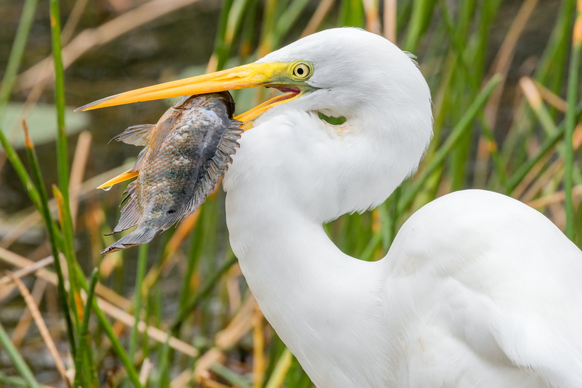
Given 0.3 m, is the broken reed stalk at (51, 235) nearer the camera than that?
(A) Yes (B) No

(B)

Estimate the distance from the camera to the point at (243, 196).
(A) 0.548 m (B) 1.116 m

(A)

How far from the camera would you say the point at (544, 303) is?
(A) 0.538 m (B) 1.086 m (C) 2.191 m

(A)

From the camera's point of view, is the point at (289, 178) more than 0.4 m away?
(A) No (B) Yes

(B)

Tell me the distance from the camera to the point at (423, 287).
(A) 2.610 m (B) 1.200 m (C) 0.552 m

(C)

how far apart the broken reed stalk at (51, 235) and the point at (243, 196)
(A) 0.145 m (B) 0.291 m

(A)

The point at (423, 287) to the point at (544, 303), how far?
(A) 0.115 m (B) 0.066 m

(B)

